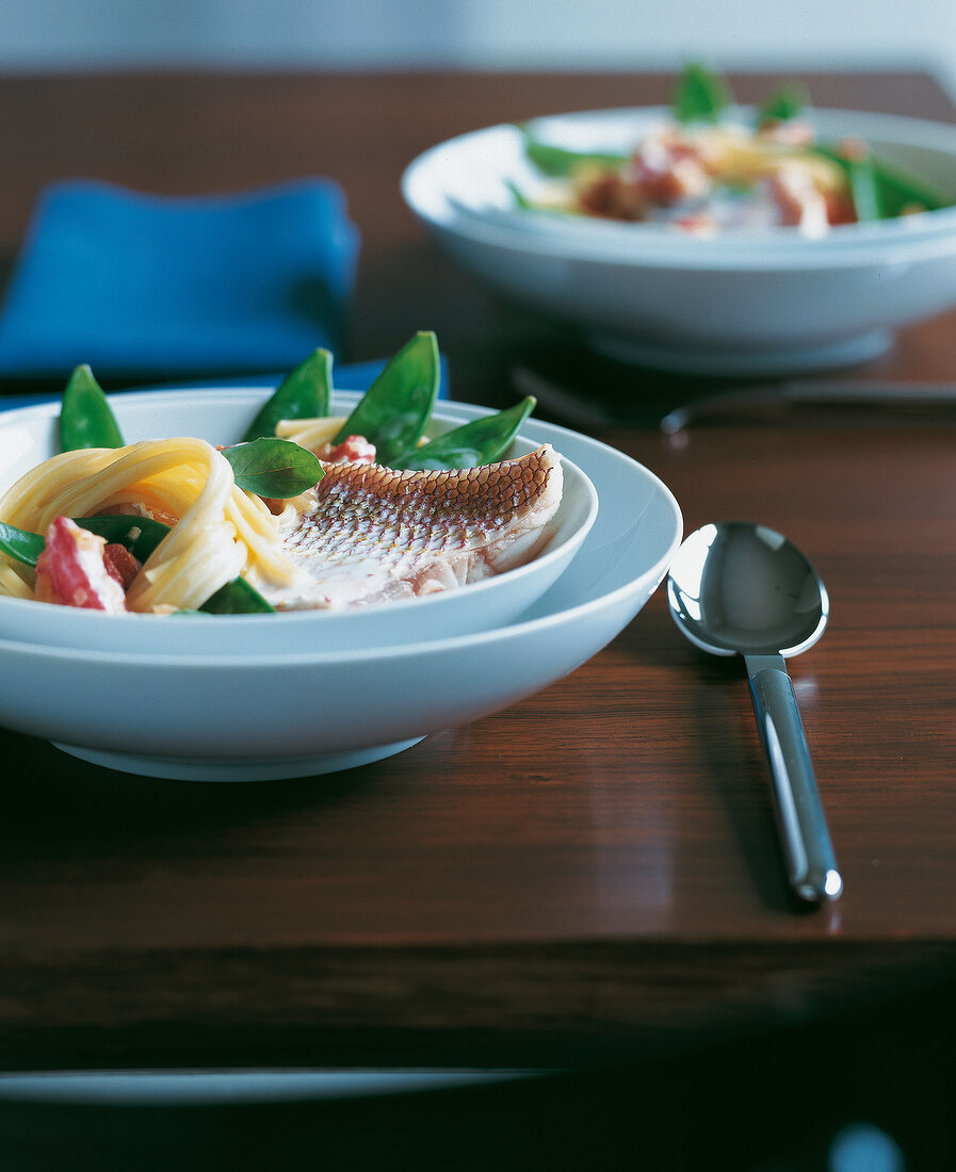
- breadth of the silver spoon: 3.8 centimeters
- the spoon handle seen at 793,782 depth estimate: 49.5 centimeters
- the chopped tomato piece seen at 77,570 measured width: 2.1 centimeters
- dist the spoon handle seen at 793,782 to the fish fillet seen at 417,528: 12.4 centimeters
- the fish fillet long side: 8.4 centimeters
